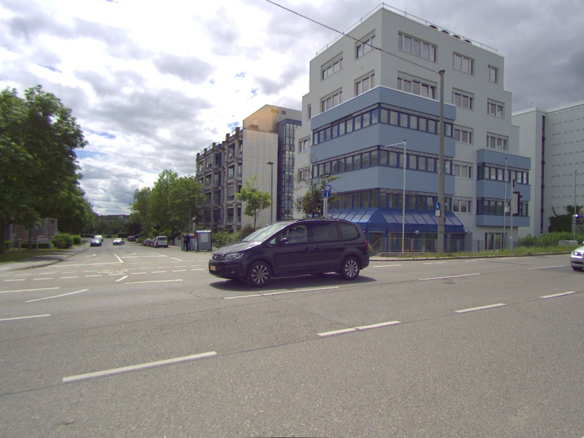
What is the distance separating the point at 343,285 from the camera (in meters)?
8.91

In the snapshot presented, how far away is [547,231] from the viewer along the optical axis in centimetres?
4405

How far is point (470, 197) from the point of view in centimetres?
3968

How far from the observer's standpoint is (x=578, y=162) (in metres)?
50.9

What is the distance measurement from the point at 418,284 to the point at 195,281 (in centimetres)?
581

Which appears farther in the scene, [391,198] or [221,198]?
[221,198]

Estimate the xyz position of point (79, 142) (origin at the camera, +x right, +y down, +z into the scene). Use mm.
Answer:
(-14304, -4949, 24202)

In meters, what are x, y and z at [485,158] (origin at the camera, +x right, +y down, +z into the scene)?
(21.13, -6.31, 39.48)

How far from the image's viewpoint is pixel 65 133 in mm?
23405

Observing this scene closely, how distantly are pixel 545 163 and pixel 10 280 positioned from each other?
65038 millimetres

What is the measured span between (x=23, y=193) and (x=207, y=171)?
55.3 meters

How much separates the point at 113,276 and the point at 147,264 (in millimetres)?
4443

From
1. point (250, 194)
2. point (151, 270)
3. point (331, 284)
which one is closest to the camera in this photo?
point (331, 284)

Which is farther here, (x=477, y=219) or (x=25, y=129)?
(x=477, y=219)

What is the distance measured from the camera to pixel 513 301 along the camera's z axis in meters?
7.15

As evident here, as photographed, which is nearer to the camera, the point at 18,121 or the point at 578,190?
the point at 18,121

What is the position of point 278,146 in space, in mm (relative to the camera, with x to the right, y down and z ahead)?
(-2367, -12296, 63734)

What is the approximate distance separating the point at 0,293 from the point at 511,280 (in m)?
12.7

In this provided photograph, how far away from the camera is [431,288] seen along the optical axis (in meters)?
8.70

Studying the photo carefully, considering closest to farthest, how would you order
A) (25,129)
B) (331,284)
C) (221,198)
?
(331,284)
(25,129)
(221,198)

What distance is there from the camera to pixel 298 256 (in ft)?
31.7

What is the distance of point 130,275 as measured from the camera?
34.8ft

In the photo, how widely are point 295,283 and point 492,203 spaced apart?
38.7 meters
